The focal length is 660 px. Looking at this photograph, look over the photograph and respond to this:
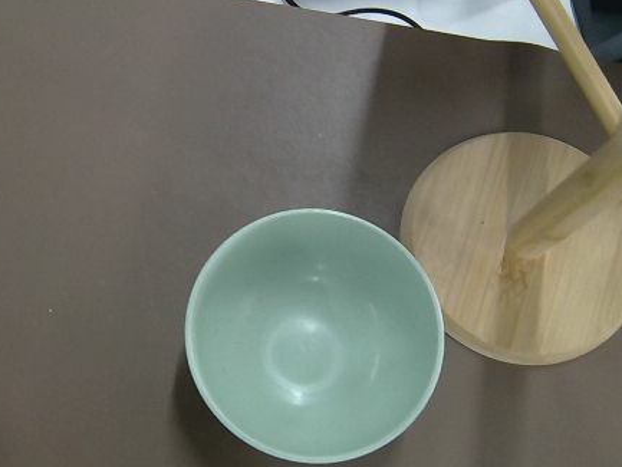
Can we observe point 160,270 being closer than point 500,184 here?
Yes

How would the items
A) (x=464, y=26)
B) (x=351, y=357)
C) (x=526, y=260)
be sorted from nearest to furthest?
(x=351, y=357)
(x=526, y=260)
(x=464, y=26)

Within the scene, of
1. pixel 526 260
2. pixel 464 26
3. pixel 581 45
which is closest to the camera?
pixel 581 45

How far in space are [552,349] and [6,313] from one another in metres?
0.326

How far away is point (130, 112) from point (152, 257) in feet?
0.335

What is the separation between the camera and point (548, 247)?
396 mm

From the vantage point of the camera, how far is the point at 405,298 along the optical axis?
1.203 feet

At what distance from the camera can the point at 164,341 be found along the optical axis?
389 mm

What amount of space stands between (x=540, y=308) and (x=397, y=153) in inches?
5.19

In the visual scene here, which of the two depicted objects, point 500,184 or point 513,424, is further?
point 500,184

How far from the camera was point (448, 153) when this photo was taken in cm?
43.9

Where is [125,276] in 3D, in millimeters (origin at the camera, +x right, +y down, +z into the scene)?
(-114, 26, 400)

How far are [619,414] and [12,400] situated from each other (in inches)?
14.01

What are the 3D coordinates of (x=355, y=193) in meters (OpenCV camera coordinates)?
(0.028, -0.026, 0.433)

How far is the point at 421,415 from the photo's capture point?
39.0cm

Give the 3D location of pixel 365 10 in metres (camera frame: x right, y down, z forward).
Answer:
(0.047, -0.195, 0.600)

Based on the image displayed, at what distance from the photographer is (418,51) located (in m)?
0.472

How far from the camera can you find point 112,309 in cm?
39.2

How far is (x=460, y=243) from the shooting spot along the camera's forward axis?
417 mm

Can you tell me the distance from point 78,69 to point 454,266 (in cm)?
27.8

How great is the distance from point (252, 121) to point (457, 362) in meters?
0.202

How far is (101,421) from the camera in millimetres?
370

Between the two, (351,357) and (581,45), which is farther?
(351,357)
